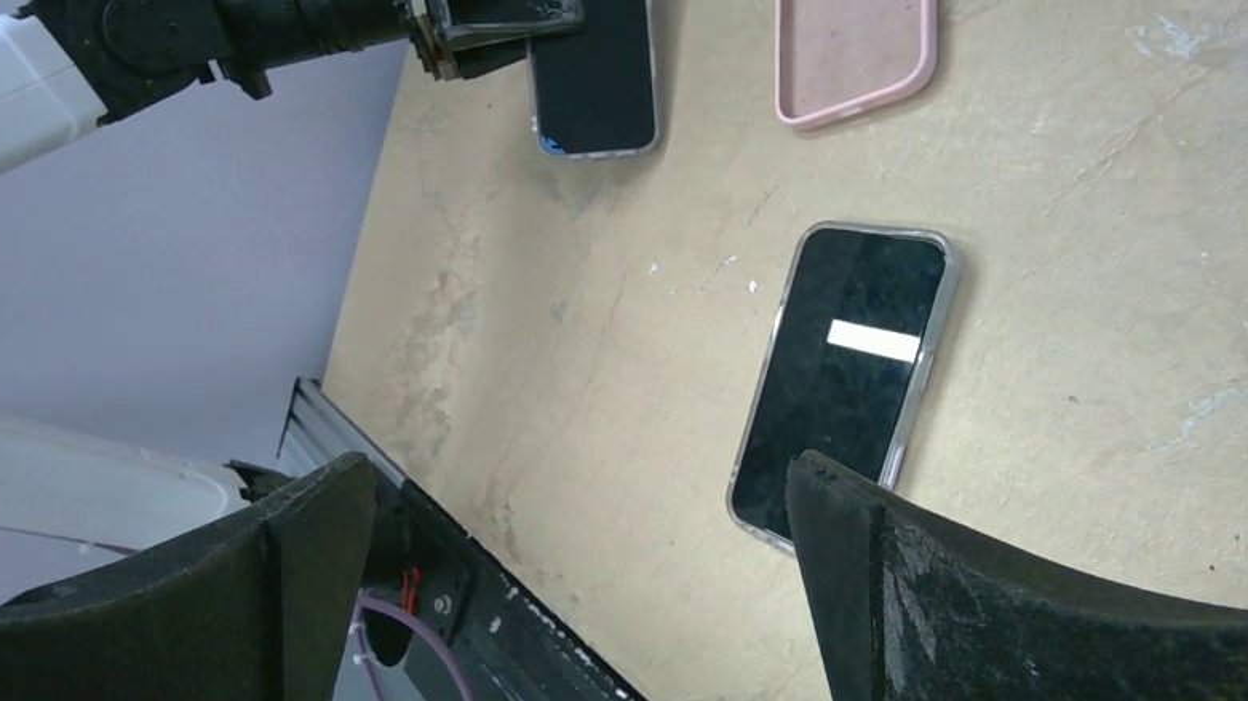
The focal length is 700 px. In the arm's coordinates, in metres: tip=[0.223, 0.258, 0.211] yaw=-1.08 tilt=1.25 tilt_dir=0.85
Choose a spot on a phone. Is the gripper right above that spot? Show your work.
Phone: at (873, 278)
Where the gripper would land: (942, 496)
Gap right in the picture ≈ -0.013 m
Gap up in the picture ≈ 0.094 m
Picture right, in the arm's axes = (cos(yaw), sin(yaw)) = (cos(-1.08), sin(-1.08)) = (0.471, -0.882)
Picture up, in the arm's axes = (-sin(yaw), cos(yaw)) = (0.882, 0.471)
Move = gap right · picture right + gap up · picture up = -0.013 · (0.471, -0.882) + 0.094 · (0.882, 0.471) = (0.077, 0.056) m
New position = tip + move = (0.223, 0.258) + (0.077, 0.056) = (0.300, 0.314) m
Length of the move = √(0.077² + 0.056²) = 0.095 m
Lined up (within 0.02 m)? 0.095 ≥ 0.02, so no
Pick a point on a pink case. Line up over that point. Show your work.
Pink case: at (855, 56)
Where the gripper would land: (942, 496)
Gap right in the picture ≈ -0.013 m
Gap up in the picture ≈ 0.207 m
Picture right, in the arm's axes = (cos(yaw), sin(yaw)) = (cos(-1.08), sin(-1.08)) = (0.471, -0.882)
Picture up, in the arm's axes = (-sin(yaw), cos(yaw)) = (0.882, 0.471)
Move = gap right · picture right + gap up · picture up = -0.013 · (0.471, -0.882) + 0.207 · (0.882, 0.471) = (0.176, 0.109) m
New position = tip + move = (0.223, 0.258) + (0.176, 0.109) = (0.399, 0.367) m
Length of the move = √(0.176² + 0.109²) = 0.207 m
Lined up before the move (within 0.02 m)? 0.207 ≥ 0.02, so no
